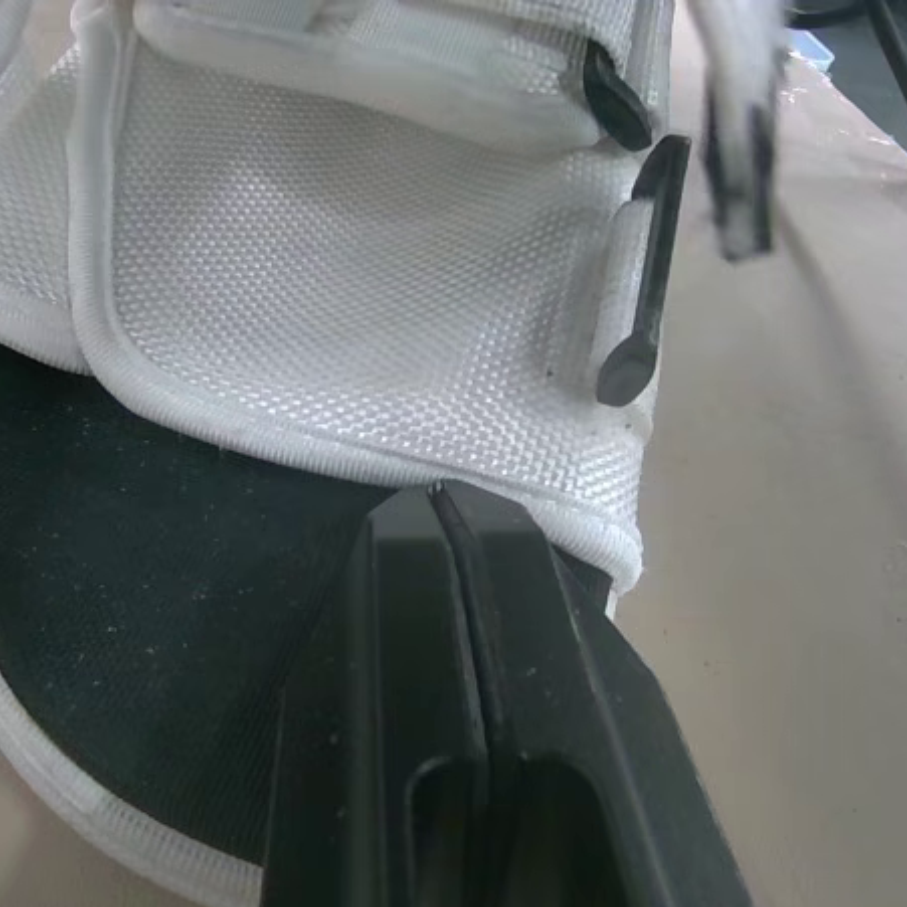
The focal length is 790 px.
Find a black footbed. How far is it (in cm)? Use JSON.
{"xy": [103, 584], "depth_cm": 9.7}
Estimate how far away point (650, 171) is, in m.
0.105
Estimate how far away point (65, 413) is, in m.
0.111
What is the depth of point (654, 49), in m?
0.104
